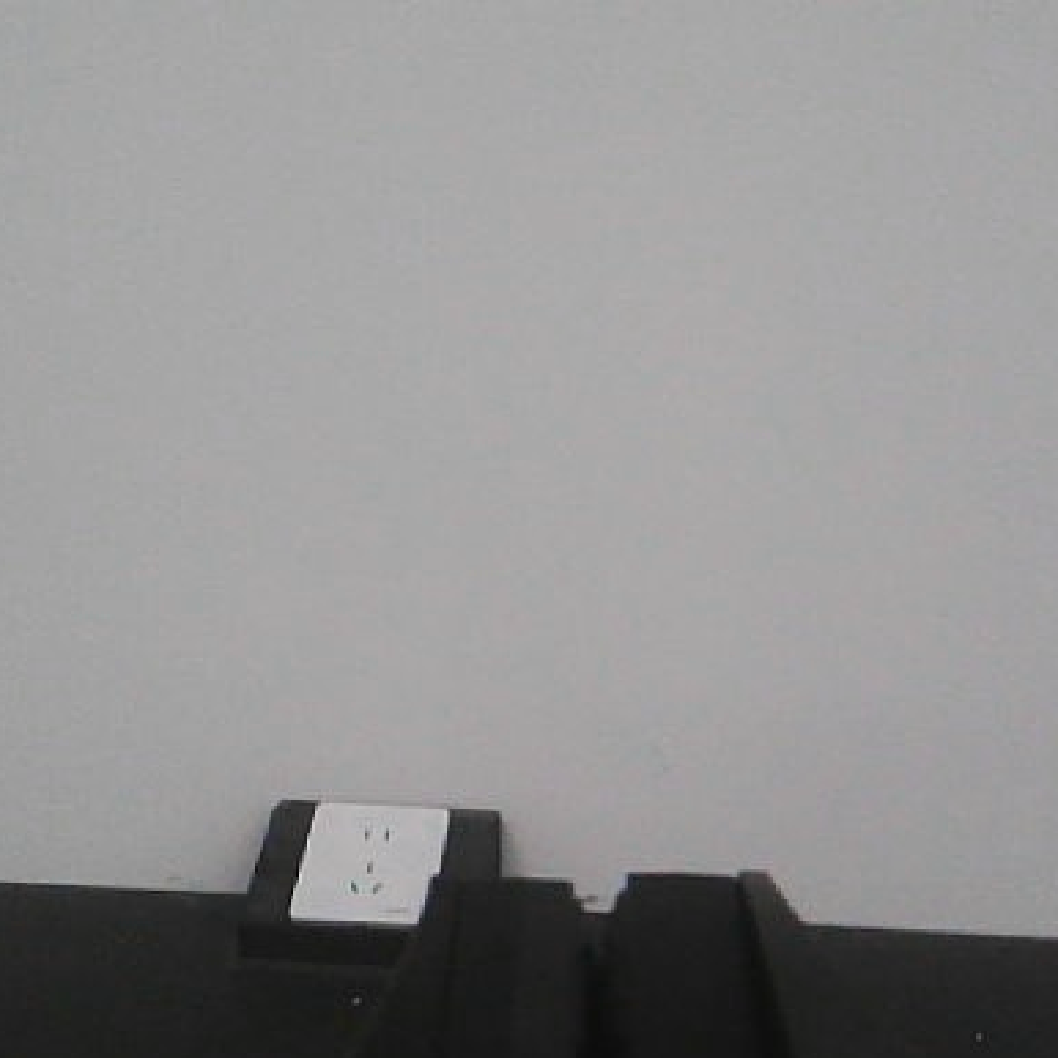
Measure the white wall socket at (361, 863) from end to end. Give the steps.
Physical size ≈ 8.4 cm
Edges: (302, 861), (439, 867)
Size in pixels = √((439 − 302)² + (867 − 861)²) = 137 px
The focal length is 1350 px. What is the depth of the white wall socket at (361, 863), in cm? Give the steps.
Depth = focal length × physical size ÷ size in pixels = 1350 × 8.4 ÷ 137 = 82.8 cm
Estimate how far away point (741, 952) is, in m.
0.11
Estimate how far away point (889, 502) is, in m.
0.81
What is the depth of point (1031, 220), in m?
0.77
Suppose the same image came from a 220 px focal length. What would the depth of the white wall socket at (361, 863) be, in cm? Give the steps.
Depth = focal length × physical size ÷ size in pixels = 220 × 8.4 ÷ 137 = 13.5 cm
